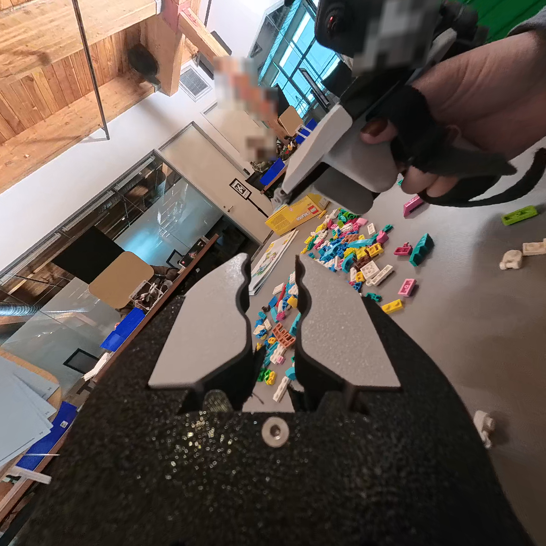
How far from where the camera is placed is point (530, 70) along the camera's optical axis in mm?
128

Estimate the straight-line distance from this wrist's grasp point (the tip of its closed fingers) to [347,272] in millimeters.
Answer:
161

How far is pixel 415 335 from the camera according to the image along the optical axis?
6.35 inches

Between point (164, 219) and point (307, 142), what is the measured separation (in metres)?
4.164

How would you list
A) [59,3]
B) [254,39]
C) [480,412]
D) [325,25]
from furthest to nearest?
1. [254,39]
2. [59,3]
3. [325,25]
4. [480,412]

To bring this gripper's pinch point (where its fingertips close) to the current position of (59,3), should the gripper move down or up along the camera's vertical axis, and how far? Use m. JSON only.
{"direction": "up", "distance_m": 2.635}

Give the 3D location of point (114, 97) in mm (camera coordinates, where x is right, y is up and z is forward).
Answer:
(-2429, 2677, 3503)

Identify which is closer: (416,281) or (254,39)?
(416,281)

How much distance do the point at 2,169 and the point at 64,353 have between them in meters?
2.415

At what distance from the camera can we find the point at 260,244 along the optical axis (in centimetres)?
447.8

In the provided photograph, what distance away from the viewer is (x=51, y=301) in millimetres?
3039

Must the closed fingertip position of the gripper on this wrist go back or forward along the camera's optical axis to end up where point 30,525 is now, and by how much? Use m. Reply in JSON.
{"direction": "back", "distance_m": 0.103}

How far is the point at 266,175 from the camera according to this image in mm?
2653

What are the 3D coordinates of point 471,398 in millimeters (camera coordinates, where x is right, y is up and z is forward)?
(101, -64, 117)

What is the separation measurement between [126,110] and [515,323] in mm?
5030

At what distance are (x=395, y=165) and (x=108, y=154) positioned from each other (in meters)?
4.512

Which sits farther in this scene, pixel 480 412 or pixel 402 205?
pixel 402 205

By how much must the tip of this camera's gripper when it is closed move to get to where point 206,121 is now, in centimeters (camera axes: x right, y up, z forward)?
(-124.3, 280.8, 412.5)

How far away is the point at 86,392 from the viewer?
2796 mm

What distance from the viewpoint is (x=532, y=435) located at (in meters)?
0.095

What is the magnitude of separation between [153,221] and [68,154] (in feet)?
4.412

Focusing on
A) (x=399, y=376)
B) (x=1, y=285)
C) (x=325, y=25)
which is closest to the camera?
(x=399, y=376)

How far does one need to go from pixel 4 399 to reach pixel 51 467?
169.7cm

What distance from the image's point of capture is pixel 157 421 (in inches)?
2.14

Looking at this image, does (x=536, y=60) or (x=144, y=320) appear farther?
(x=144, y=320)

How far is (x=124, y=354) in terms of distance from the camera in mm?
70

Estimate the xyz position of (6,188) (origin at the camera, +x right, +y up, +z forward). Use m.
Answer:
(-3.314, 1.058, 2.854)
